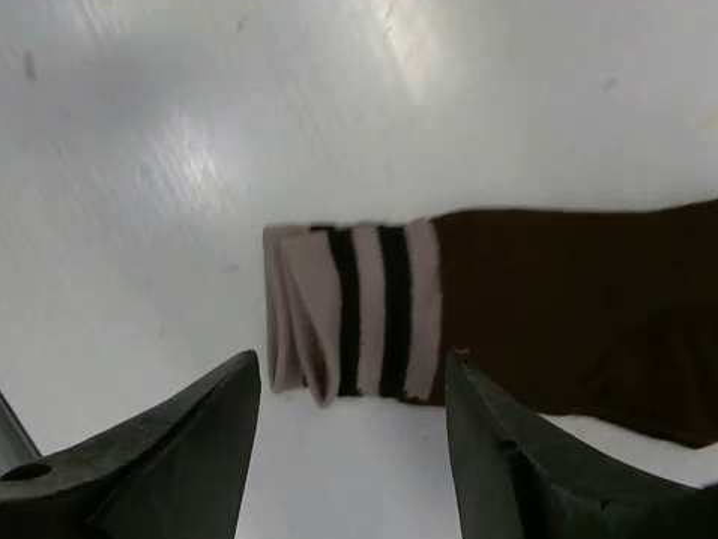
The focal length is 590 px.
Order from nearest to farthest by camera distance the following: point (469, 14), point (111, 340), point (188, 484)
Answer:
point (188, 484)
point (469, 14)
point (111, 340)

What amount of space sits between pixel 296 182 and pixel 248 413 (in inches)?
4.73

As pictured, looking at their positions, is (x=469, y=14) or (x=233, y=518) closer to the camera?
(x=233, y=518)

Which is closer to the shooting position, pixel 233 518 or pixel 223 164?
pixel 233 518

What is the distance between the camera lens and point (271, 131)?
0.23 meters

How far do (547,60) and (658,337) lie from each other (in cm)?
11.5

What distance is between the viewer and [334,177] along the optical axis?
0.23 meters

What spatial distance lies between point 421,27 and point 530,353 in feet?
0.44

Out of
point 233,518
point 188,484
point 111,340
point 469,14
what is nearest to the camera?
point 188,484

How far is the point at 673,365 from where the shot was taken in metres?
0.23

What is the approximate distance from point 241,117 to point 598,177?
0.14m

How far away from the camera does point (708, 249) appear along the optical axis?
0.22 m

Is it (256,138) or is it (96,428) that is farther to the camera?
(96,428)

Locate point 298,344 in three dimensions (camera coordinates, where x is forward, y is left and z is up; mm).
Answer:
(238, 24, -30)

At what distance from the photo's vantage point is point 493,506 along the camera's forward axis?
86 mm

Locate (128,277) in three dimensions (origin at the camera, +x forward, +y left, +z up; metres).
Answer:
(0.243, 0.094, -0.003)

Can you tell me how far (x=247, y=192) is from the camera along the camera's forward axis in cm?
23.6

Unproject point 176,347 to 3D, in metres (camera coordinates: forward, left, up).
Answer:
(0.247, 0.076, -0.033)

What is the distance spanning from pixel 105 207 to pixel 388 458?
15.6cm

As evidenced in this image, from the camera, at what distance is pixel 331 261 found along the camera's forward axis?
9.21 inches

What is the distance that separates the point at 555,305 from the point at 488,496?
0.507 ft

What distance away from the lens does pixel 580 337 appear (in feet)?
0.76

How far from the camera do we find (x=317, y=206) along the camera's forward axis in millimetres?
236
